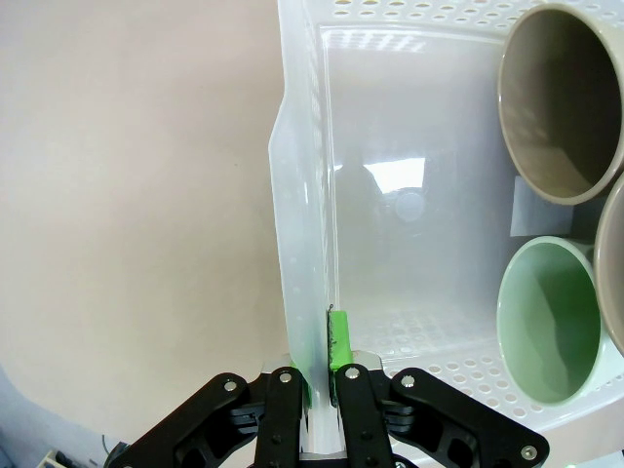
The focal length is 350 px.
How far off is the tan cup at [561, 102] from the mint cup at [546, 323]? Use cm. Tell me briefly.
I'd say 12 cm.
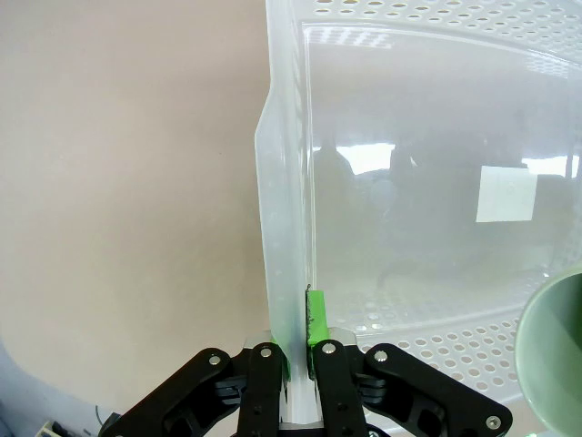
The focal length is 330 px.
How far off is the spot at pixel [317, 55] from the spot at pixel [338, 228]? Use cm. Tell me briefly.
I'd say 11 cm.
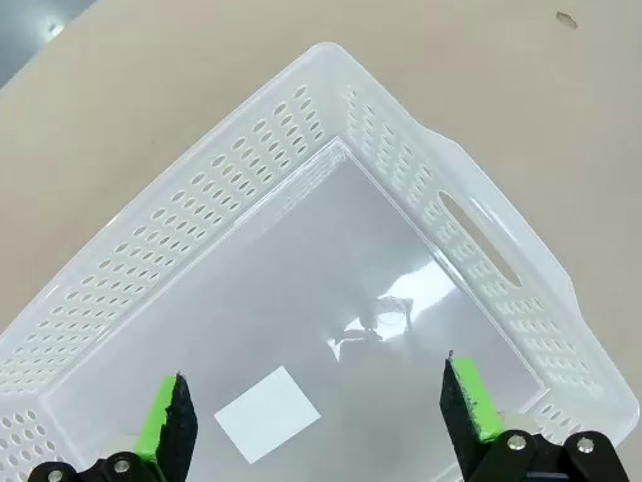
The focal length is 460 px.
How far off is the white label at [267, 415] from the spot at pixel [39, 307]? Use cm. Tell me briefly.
I'd say 13 cm.
